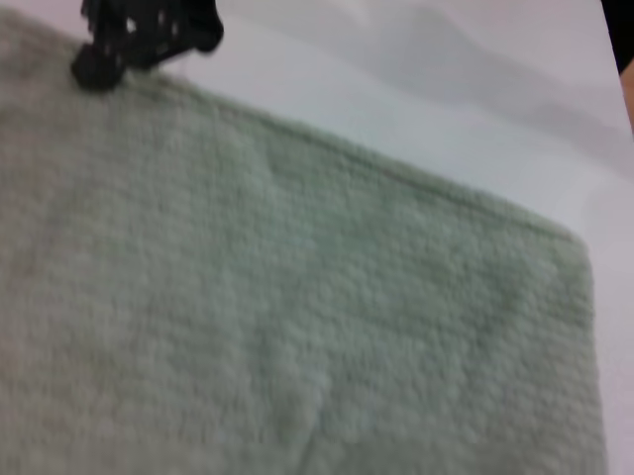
How far from the camera would you say the spot at pixel (366, 456) is? Give it in mm. Just the number. 244
How far from the camera would you say the spot at pixel (387, 112) is? Give it in mm. Just the number. 379
How far from the camera would you say the spot at pixel (331, 318) is? Give it in mm. Just the number. 273
How far from the camera would you say the spot at pixel (51, 88) is? Give it in mm. Just the number. 301
How far from the camera would you say the spot at pixel (435, 444) is? Give it in mm. Just the number. 256
How far from the camera would you say the spot at pixel (458, 169) is? Give it in mm. Just the number. 365
So how far away from us is the spot at pixel (360, 354) in this picture? Give it in mm. Just the number. 266
How far are the spot at pixel (435, 444) and the spot at pixel (458, 169) from each other? Give it in mm. Just the number. 173
